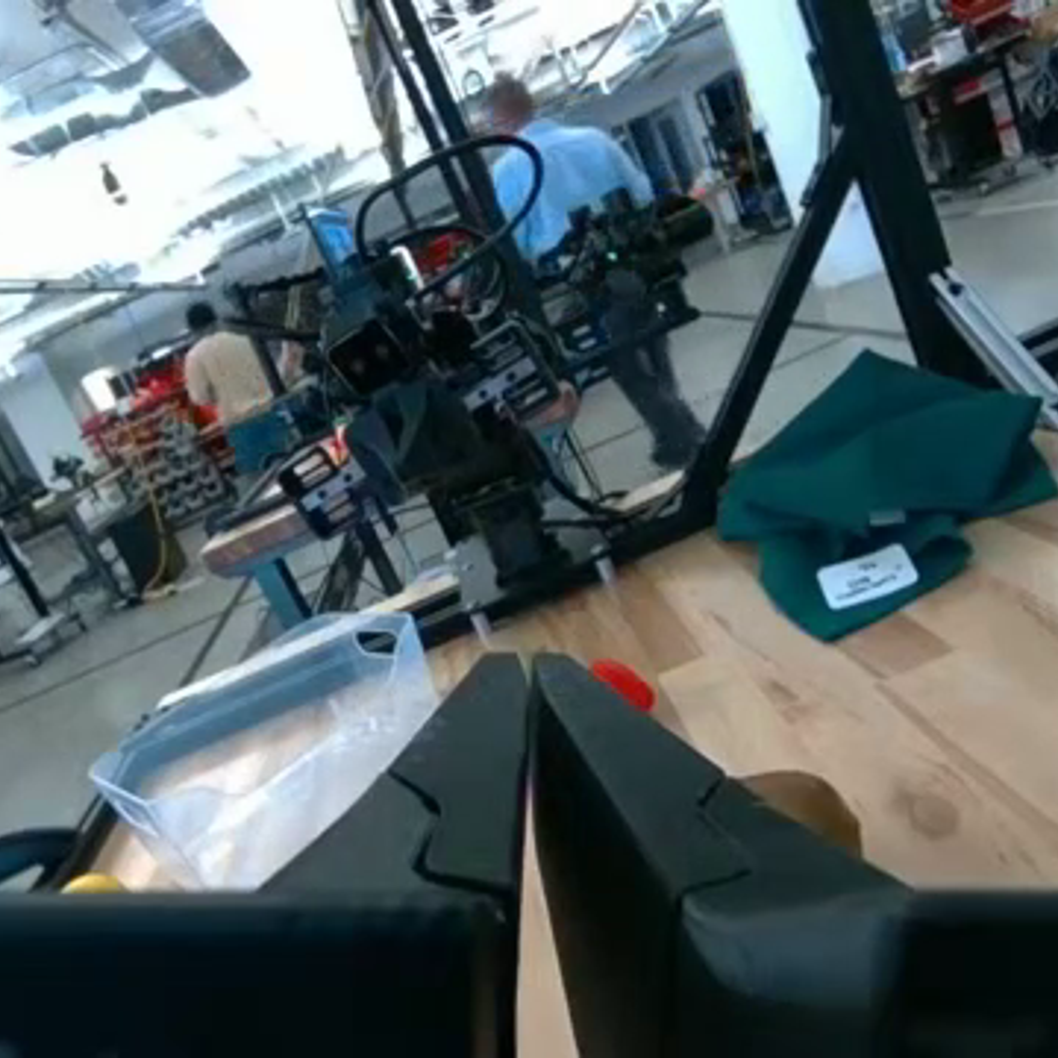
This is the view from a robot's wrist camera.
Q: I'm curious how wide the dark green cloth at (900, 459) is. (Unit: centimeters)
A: roughly 19.4 centimeters
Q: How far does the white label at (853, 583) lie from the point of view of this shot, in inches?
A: roughly 22.0 inches
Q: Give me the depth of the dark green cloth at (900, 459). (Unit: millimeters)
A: roughly 592 millimeters
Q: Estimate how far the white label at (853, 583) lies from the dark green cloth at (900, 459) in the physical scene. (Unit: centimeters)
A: roughly 9.4 centimeters
